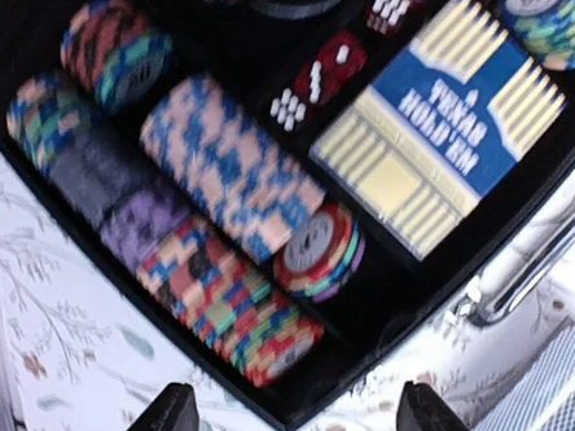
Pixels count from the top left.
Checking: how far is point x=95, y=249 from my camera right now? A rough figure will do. 18 centimetres
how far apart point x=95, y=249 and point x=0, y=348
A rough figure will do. 15 centimetres
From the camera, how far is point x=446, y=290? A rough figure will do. 16 centimetres
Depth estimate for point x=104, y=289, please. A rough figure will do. 22 centimetres
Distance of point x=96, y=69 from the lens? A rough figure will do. 15 centimetres
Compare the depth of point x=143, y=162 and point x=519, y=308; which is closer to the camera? point x=143, y=162
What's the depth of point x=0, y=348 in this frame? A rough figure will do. 24 centimetres
